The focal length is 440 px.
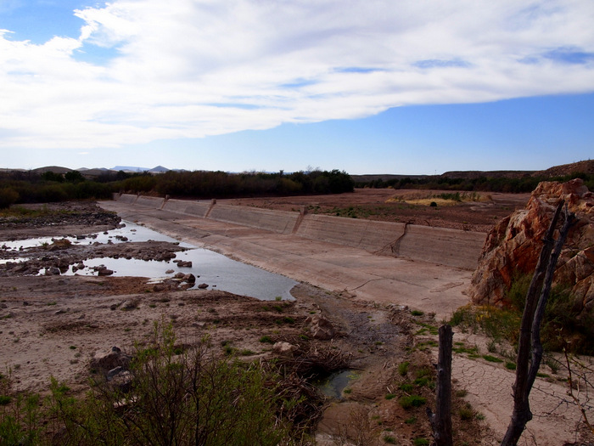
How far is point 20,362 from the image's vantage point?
24.4 ft

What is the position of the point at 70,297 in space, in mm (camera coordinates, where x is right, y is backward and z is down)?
(-6231, -12141, 2057)

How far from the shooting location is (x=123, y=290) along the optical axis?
13195mm

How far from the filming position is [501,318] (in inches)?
342

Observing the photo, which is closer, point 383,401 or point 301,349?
point 383,401

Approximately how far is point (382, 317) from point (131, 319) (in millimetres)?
5868

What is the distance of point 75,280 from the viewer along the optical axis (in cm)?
1439

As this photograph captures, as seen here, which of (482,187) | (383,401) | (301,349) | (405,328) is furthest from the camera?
(482,187)

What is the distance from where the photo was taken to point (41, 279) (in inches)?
568

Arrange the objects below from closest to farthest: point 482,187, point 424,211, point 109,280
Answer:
point 109,280, point 424,211, point 482,187

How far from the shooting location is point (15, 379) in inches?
267

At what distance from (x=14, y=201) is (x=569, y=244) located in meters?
52.2

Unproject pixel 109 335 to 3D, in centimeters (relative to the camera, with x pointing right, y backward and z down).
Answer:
(-378, -890, 226)

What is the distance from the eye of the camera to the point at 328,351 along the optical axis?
826 cm

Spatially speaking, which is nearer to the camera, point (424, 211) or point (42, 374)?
point (42, 374)

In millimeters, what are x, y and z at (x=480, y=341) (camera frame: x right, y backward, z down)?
(3400, -8156, 2199)

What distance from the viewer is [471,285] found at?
11.5 metres

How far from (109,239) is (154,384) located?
79.2 ft

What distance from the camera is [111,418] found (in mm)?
3539

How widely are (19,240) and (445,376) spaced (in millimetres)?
26896

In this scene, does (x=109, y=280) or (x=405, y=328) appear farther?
(x=109, y=280)

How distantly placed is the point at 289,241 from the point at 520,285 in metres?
13.8

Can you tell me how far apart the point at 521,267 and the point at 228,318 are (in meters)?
6.68
